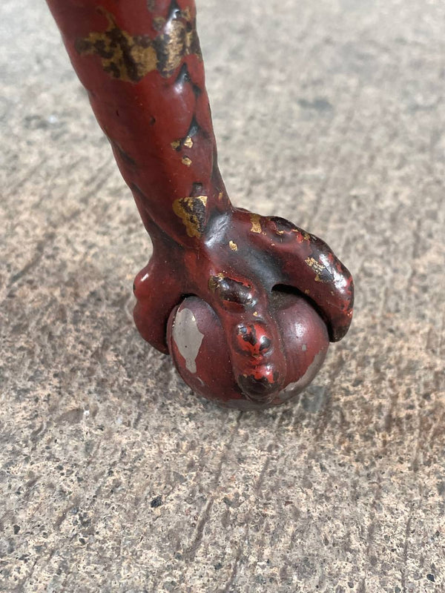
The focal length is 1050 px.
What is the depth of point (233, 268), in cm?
27.5
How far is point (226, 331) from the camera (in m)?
0.273
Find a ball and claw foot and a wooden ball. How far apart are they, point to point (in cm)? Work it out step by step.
Ball and claw foot: pixel (244, 307), depth ≈ 27.1 cm
Wooden ball: pixel (214, 357), depth ≈ 28.3 cm
Difference across the image ≈ 1.6 cm
Depth difference = 28.3 − 27.1 = 1.2 cm
Distance = √(difference across the image² + depth difference²) = √(1.6² + 1.2²) = 2.0 cm
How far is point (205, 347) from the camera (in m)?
0.284
